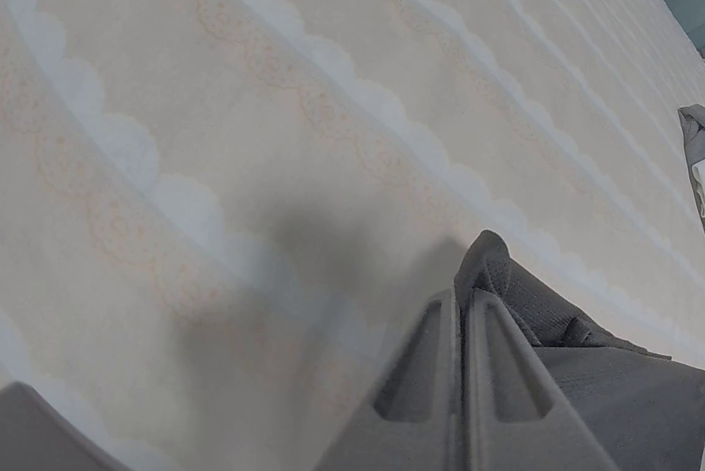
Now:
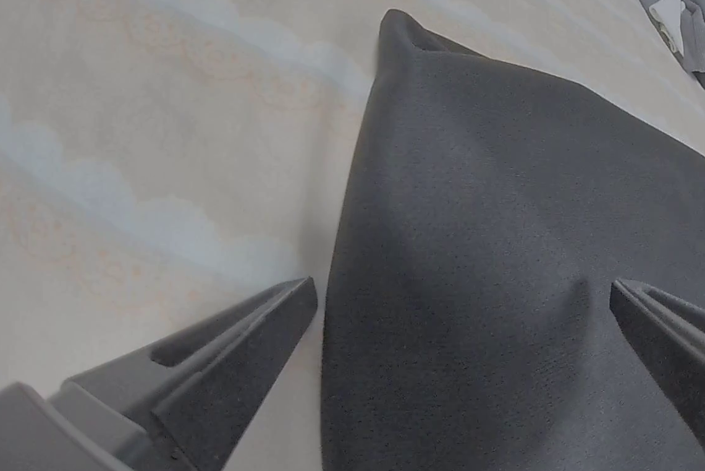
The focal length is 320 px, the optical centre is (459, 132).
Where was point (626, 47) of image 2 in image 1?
[658, 229]
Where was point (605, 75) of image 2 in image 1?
[628, 277]
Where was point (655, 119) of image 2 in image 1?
[661, 319]
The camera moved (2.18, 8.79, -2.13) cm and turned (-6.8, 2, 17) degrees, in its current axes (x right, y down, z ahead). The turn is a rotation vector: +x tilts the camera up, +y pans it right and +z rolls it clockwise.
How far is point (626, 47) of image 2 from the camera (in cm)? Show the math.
Match in image 1: (658, 229)
Lens distortion: too large to triangulate
Depth by eye: about 29.9 cm
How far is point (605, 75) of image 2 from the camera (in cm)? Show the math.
Match in image 1: (628, 277)
Lens distortion: too large to triangulate
Depth by eye: about 24.3 cm
